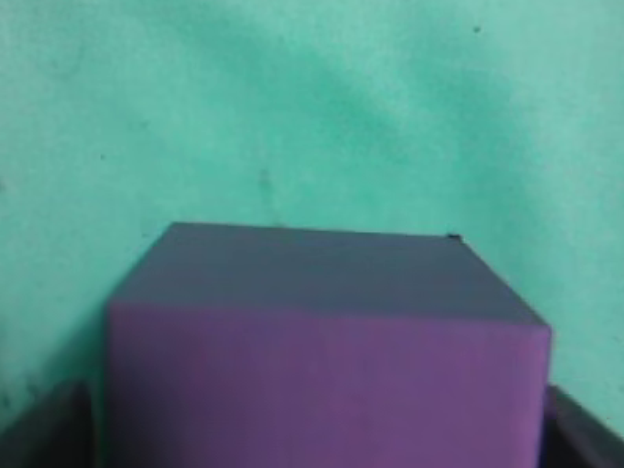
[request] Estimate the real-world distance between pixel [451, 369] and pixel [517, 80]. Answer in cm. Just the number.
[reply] 6.9
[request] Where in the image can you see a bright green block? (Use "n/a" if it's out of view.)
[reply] n/a
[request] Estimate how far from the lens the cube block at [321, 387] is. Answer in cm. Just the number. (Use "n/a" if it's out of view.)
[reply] 10.0
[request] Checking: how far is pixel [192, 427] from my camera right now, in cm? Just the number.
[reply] 10.1
